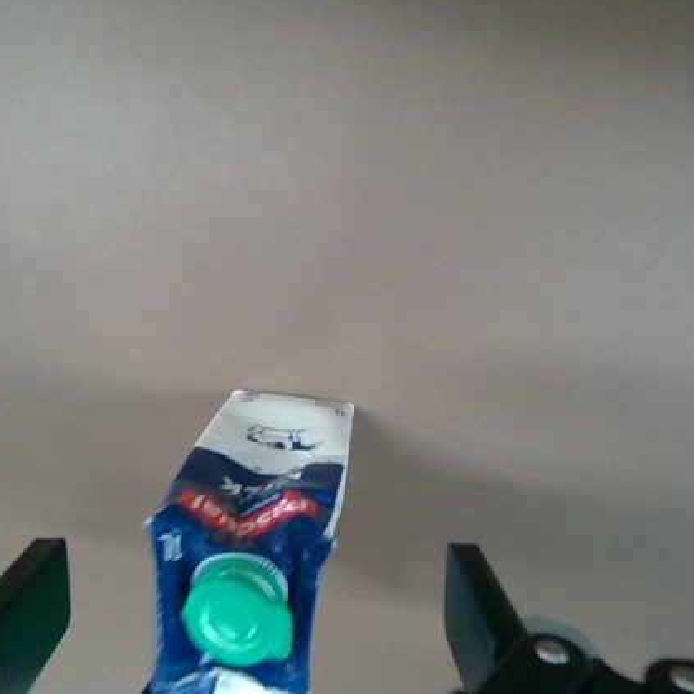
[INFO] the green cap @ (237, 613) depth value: 19.4 cm
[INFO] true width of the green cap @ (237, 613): 3.3 cm
